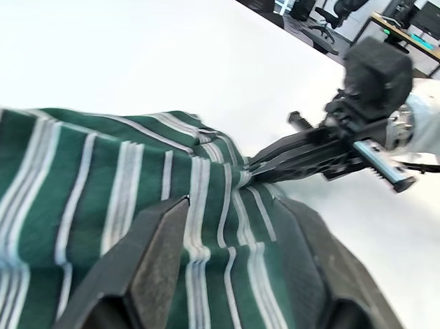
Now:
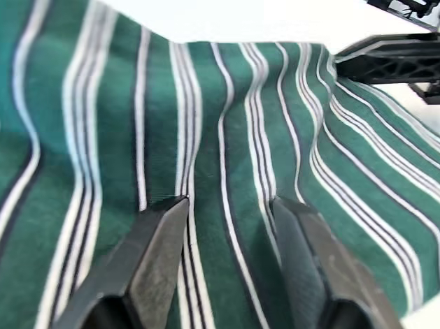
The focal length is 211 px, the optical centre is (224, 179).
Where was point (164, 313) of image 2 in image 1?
on the gripper
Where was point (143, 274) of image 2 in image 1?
on the gripper
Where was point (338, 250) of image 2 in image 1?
on the gripper
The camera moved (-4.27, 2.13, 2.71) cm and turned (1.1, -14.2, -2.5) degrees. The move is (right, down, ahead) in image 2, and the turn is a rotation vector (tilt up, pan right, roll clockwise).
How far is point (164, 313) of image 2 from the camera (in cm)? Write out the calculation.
In image 1: it moves with the camera, so can't triangulate
Estimated depth ≈ 6.6 cm
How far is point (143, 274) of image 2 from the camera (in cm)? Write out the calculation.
In image 1: it moves with the camera, so can't triangulate
Estimated depth ≈ 5.7 cm
